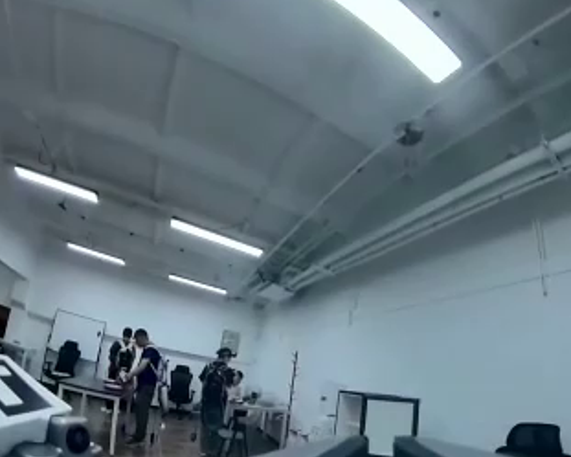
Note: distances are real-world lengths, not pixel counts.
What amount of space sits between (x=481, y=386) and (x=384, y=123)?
2.52 m

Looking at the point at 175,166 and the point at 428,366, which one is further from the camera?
the point at 175,166

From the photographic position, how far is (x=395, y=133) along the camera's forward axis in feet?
5.70

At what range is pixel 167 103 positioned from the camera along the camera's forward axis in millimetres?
3130

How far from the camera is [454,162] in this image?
2502mm

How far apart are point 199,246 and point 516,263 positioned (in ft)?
17.60

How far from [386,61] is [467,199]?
132.6 centimetres

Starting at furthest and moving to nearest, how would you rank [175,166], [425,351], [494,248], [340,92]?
[175,166], [340,92], [425,351], [494,248]

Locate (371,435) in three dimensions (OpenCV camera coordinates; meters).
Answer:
(0.509, 1.395, 1.466)

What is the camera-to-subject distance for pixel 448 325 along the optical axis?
1.96 m

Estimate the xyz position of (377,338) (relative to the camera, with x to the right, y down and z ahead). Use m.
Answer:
(0.973, 1.200, 2.752)

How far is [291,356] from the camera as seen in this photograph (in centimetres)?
466.6

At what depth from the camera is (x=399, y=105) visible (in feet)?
7.84

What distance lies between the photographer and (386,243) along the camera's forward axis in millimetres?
2622

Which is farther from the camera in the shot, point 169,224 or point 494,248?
point 169,224

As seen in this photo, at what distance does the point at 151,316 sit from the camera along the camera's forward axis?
5884 mm

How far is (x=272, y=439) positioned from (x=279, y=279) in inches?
116.41

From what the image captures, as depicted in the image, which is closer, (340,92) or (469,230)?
(469,230)

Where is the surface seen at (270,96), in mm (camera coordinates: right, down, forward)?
(-190, -1316, 2851)

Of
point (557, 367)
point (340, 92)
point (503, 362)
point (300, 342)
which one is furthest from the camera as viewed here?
point (300, 342)

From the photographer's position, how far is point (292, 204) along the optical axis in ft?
13.48

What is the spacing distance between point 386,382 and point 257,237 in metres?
3.38

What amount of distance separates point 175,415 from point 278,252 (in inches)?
159.41
